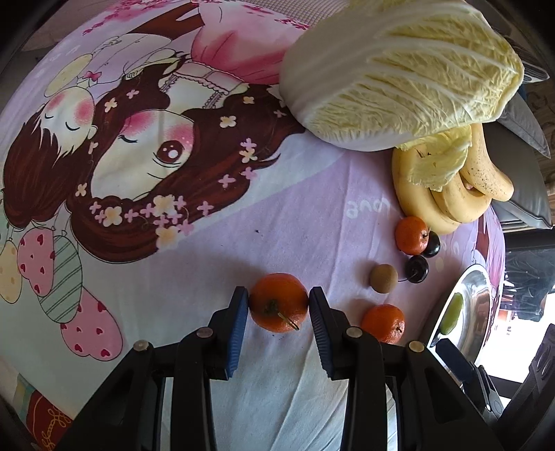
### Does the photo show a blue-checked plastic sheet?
no

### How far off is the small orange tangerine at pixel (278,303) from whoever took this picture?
4.5 inches

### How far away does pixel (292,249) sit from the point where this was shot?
6.0 inches

